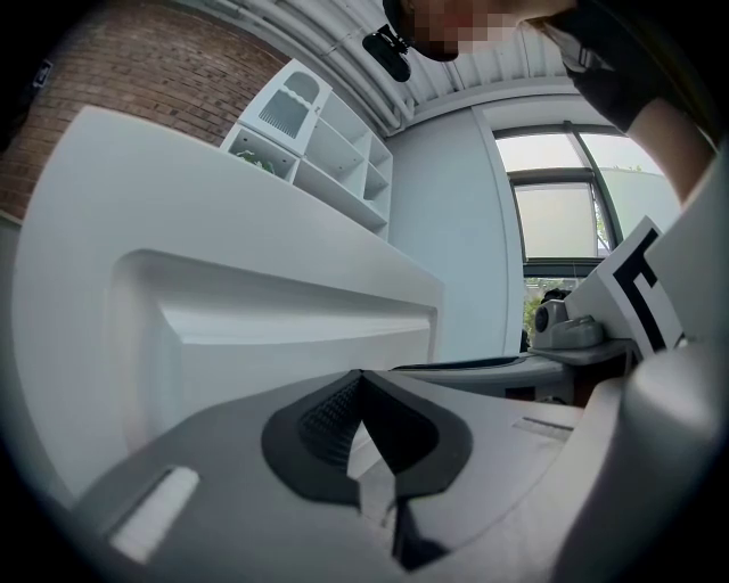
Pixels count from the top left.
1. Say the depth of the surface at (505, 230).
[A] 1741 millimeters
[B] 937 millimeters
B
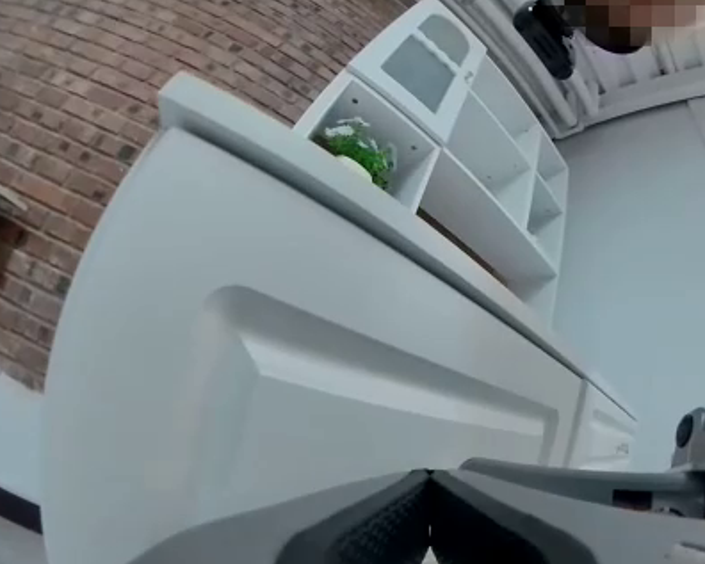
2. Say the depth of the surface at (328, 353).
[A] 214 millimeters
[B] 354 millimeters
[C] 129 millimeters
C
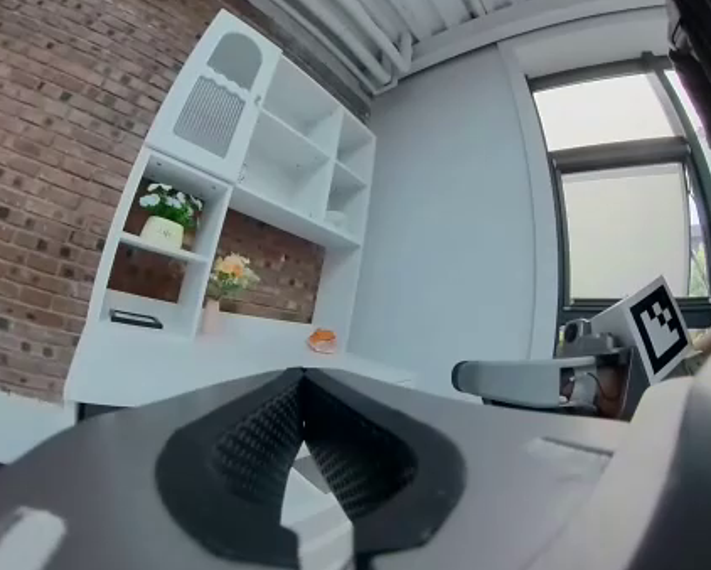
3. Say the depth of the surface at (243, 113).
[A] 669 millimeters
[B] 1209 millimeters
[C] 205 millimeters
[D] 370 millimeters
A
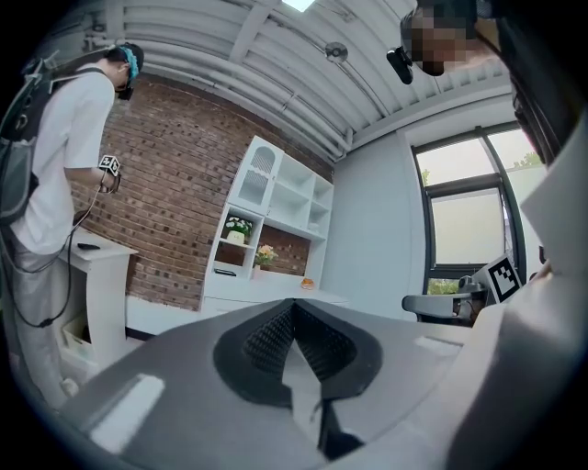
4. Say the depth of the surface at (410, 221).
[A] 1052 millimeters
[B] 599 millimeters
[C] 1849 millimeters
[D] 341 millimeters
A
